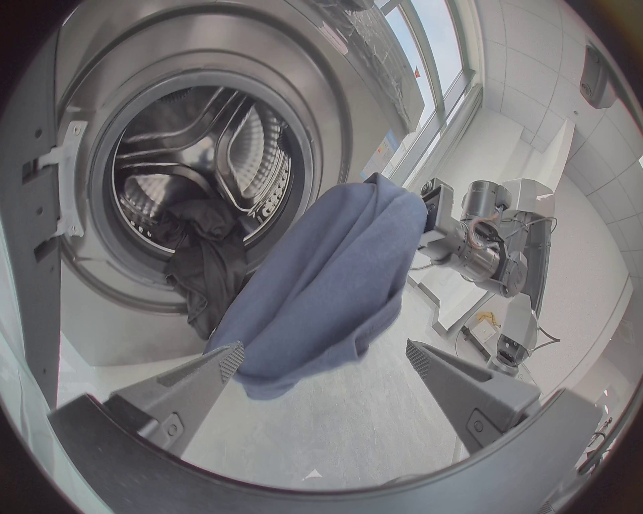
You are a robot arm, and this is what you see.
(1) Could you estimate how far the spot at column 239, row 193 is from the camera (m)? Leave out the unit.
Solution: 0.492
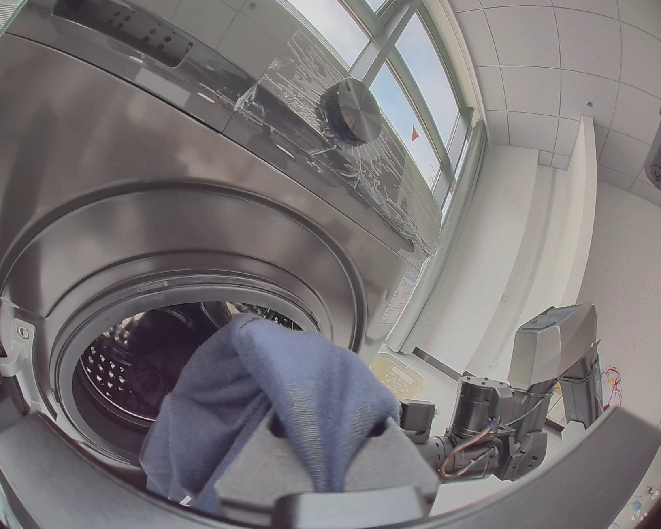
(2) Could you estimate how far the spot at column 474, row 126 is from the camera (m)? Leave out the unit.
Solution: 1.887
